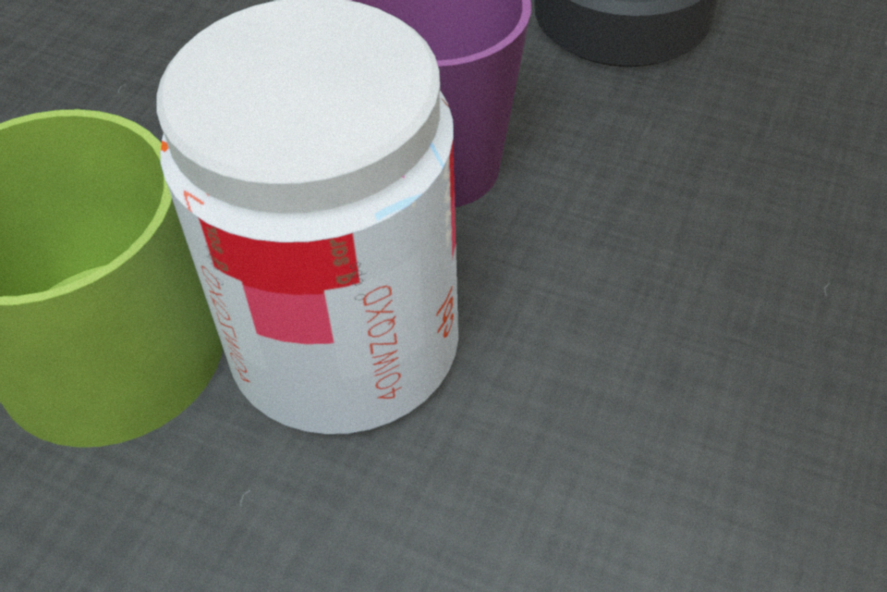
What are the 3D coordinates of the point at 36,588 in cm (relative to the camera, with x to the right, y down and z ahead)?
(-12.7, 9.2, 31.2)

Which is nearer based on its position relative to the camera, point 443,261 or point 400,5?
point 443,261

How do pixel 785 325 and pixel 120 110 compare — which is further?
pixel 120 110

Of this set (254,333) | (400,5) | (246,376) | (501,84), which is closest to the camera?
(254,333)

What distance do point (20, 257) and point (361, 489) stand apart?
153 millimetres

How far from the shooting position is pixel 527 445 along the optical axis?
1.113 feet

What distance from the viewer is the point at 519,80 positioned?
460mm

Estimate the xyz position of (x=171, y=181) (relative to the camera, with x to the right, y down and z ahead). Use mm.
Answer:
(-75, -32, 275)

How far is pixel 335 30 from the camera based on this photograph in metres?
0.285

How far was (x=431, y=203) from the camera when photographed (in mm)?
279

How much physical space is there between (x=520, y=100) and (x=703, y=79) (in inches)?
3.35

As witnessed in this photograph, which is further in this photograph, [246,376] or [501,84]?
[501,84]

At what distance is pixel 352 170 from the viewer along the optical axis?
251 mm

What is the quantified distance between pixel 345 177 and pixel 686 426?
0.159 metres

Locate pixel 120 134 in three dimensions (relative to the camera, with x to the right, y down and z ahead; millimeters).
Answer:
(-108, -54, 333)

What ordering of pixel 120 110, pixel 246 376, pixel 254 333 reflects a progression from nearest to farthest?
pixel 254 333 → pixel 246 376 → pixel 120 110

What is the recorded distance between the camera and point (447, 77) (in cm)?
34.5

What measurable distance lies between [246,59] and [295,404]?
11.2cm

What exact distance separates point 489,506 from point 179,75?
16.4 cm

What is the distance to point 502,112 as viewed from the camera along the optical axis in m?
0.378

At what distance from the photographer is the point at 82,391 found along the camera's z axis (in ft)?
1.044

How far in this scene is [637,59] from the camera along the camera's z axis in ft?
1.494

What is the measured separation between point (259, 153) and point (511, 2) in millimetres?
159
